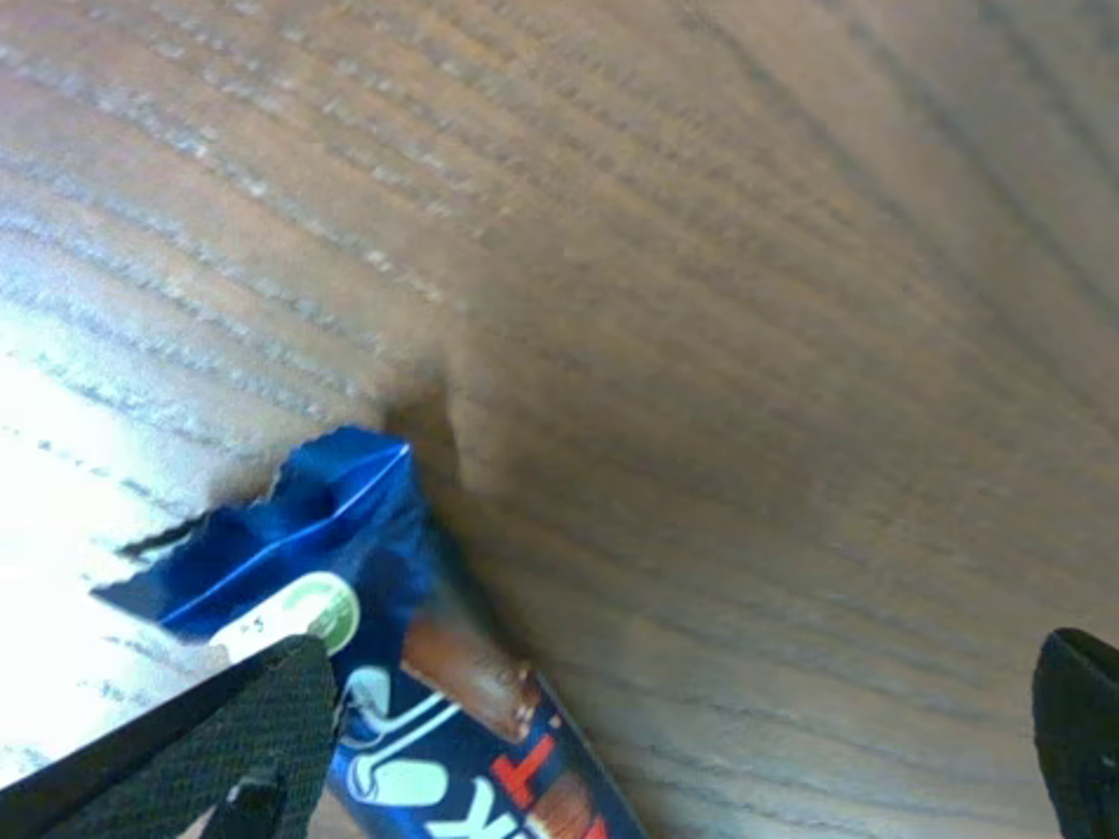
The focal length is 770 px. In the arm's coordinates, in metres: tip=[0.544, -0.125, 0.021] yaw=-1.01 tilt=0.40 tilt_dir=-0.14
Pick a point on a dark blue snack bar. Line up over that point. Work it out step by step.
Dark blue snack bar: pixel (466, 764)
Where the gripper would land: (621, 607)
Error right in the image ≈ -0.024 m
Error up in the image ≈ -0.014 m
Image right, in the arm's axes = (cos(yaw), sin(yaw)) = (cos(-1.01), sin(-1.01)) = (0.532, -0.847)
Image up, in the arm's axes = (-sin(yaw), cos(yaw)) = (0.847, 0.532)
Move = error right · image right + error up · image up = -0.024 · (0.532, -0.847) + (-0.014) · (0.847, 0.532) = (-0.025, 0.013) m
Target = tip + move = (0.544, -0.125) + (-0.025, 0.013) = (0.519, -0.112) m
Distance to move = √((-0.025)² + 0.013²) = 0.028 m
Lined up already (within 0.02 m)? 0.028 ≥ 0.02, so no
